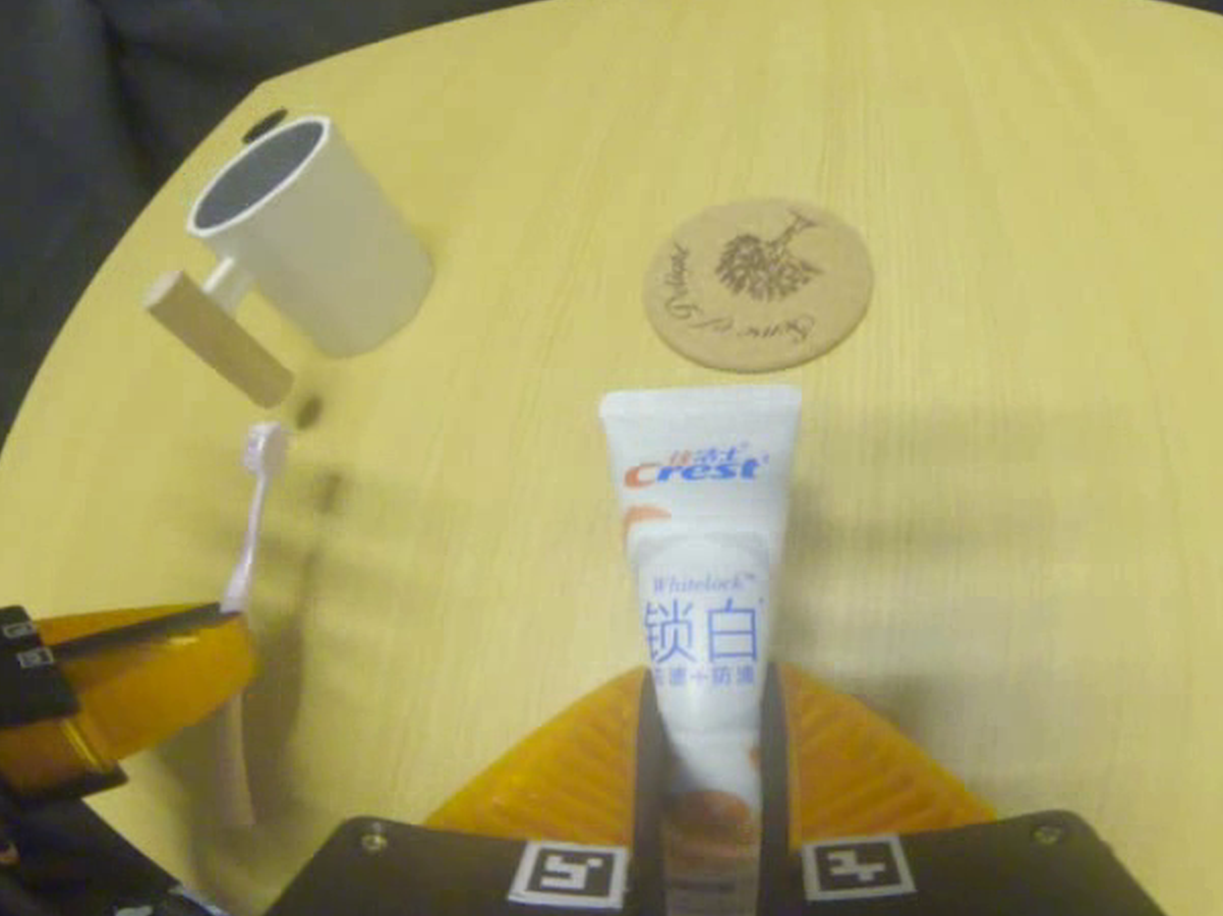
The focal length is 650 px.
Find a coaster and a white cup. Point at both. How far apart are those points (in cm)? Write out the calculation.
Coaster: pixel (762, 275), depth ≈ 24.9 cm
White cup: pixel (292, 214), depth ≈ 19.4 cm
Gap across the image ≈ 17.4 cm
Depth gap = 24.9 - 19.4 = 5.5 cm
Straight-line distance = sqrt(gap across the image^2 + depth gap^2) = sqrt(17.4^2 + 5.5^2) = 18.2 cm
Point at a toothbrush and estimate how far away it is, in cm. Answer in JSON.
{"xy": [265, 448], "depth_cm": 17.6}
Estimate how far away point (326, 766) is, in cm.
17.2
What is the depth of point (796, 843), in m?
0.07
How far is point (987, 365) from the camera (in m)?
0.21
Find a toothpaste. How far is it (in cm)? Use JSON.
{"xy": [699, 442], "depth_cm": 13.0}
